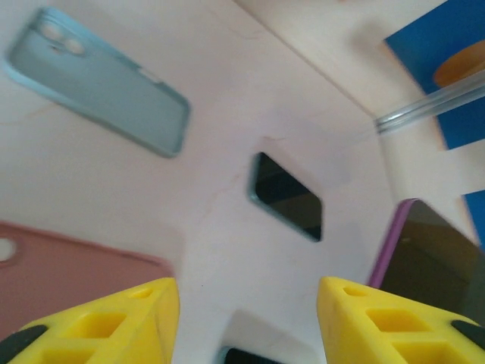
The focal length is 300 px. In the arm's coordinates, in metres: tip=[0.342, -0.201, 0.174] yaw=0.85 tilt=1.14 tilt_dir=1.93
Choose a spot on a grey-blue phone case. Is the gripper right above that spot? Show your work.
Grey-blue phone case: pixel (99, 91)
Going straight down, the gripper lands at: (77, 315)
Gap right in the image ≈ -0.026 m (measured in the arm's xy plane; from this camera angle, the point appears right of the landing spot)
Gap up in the image ≈ 0.175 m
Image right, in the arm's axes = (cos(yaw), sin(yaw)) = (cos(0.85), sin(0.85)) = (0.660, 0.751)
Image up, in the arm's axes = (-sin(yaw), cos(yaw)) = (-0.751, 0.660)
Move = gap right × image right + gap up × image up = -0.026 × (0.660, 0.751) + 0.175 × (-0.751, 0.660) = (-0.149, 0.096) m
Target = tip + move = (0.342, -0.201) + (-0.149, 0.096) = (0.193, -0.105) m
Length of the move = √((-0.149)² + 0.096²) = 0.177 m
Lined up (within 0.02 m)? 0.177 ≥ 0.02, so no
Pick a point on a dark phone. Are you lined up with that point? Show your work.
Dark phone: pixel (287, 195)
Going straight down, the gripper lands at: (77, 315)
Gap right in the image ≈ 0.218 m
Gap up in the image ≈ 0.150 m
Image right, in the arm's axes = (cos(yaw), sin(yaw)) = (cos(0.85), sin(0.85)) = (0.660, 0.751)
Image up, in the arm's axes = (-sin(yaw), cos(yaw)) = (-0.751, 0.660)
Move = gap right × image right + gap up × image up = 0.218 × (0.660, 0.751) + 0.150 × (-0.751, 0.660) = (0.031, 0.263) m
Target = tip + move = (0.342, -0.201) + (0.031, 0.263) = (0.373, 0.062) m
Length of the move = √(0.031² + 0.263²) = 0.265 m
Lined up (within 0.02 m)? 0.265 ≥ 0.02, so no
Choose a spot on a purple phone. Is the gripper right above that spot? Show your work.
Purple phone: pixel (432, 258)
Going straight down, the gripper lands at: (77, 315)
Gap right in the image ≈ 0.128 m
Gap up in the image ≈ 0.026 m
Image right, in the arm's axes = (cos(yaw), sin(yaw)) = (cos(0.85), sin(0.85)) = (0.660, 0.751)
Image up, in the arm's axes = (-sin(yaw), cos(yaw)) = (-0.751, 0.660)
Move = gap right × image right + gap up × image up = 0.128 × (0.660, 0.751) + 0.026 × (-0.751, 0.660) = (0.065, 0.113) m
Target = tip + move = (0.342, -0.201) + (0.065, 0.113) = (0.407, -0.088) m
Length of the move = √(0.065² + 0.113²) = 0.130 m
Lined up (within 0.02 m)? 0.130 ≥ 0.02, so no
